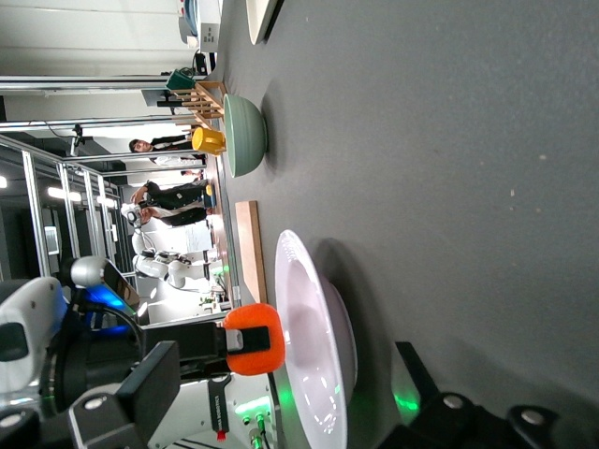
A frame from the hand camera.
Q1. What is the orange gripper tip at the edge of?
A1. A pale, whitish bowl

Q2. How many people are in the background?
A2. Two people

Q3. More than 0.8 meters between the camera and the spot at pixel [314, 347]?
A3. no

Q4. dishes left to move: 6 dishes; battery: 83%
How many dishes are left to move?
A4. 6 dishes

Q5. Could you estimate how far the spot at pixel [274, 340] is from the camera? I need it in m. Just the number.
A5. 0.401

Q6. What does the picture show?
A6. A sideways view of a grey table with a pale bowl, a green bowl, a yellow cup and a wooden rack, with robot arms and people nearby.

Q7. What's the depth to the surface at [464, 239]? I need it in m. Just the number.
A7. 0.168

